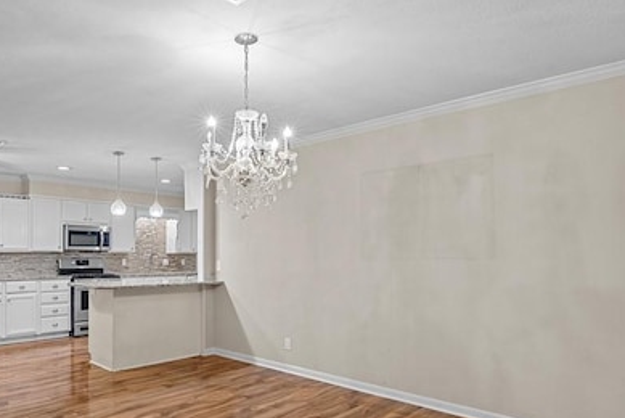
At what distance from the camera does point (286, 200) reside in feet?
17.9

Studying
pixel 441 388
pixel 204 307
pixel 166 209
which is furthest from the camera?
pixel 166 209

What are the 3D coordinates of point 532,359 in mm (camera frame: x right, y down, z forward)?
(1606, 1133, 3826)

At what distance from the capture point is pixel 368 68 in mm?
3438

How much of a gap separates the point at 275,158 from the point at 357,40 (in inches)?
32.2

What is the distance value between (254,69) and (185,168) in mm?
3488

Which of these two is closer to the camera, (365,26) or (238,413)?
(365,26)

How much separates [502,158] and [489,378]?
173cm

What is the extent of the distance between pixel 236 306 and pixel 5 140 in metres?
3.25

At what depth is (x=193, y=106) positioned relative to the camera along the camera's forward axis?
4.08 metres

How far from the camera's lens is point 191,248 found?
8.94m

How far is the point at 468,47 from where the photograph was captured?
320cm

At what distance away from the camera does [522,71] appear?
145 inches

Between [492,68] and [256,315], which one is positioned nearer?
[492,68]

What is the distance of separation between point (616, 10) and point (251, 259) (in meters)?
4.05

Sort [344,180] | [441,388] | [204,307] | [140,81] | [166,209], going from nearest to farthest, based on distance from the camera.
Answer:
[140,81] → [441,388] → [344,180] → [204,307] → [166,209]

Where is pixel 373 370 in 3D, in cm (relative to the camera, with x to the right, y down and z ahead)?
(56, 154, 463)

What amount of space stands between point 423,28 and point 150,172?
525 centimetres

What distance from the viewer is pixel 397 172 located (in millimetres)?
4627

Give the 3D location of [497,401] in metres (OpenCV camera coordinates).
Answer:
(1.42, 1.52, 3.95)

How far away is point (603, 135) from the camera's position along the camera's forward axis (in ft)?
12.0

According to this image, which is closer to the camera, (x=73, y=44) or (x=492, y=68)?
(x=73, y=44)

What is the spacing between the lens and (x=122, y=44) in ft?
9.27
